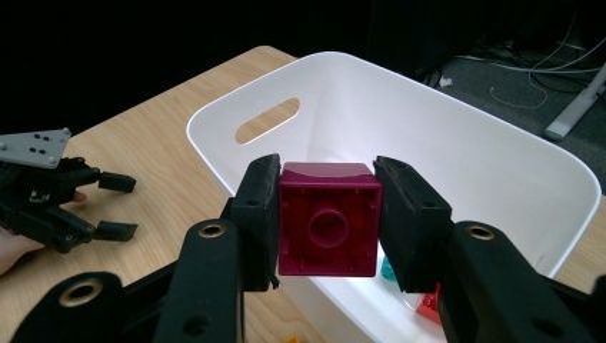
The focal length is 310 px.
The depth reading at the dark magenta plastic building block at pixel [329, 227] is ten centimetres.
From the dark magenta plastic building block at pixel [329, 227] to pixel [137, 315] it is six centimetres.
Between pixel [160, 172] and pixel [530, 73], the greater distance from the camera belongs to pixel [530, 73].
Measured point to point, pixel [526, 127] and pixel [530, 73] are forty-seven centimetres apart.
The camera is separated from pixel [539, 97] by one hundred forty-nine centimetres.
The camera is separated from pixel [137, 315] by six centimetres.
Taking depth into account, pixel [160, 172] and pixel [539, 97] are one hundred seventy-five centimetres apart.
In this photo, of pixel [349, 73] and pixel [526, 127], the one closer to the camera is pixel [349, 73].
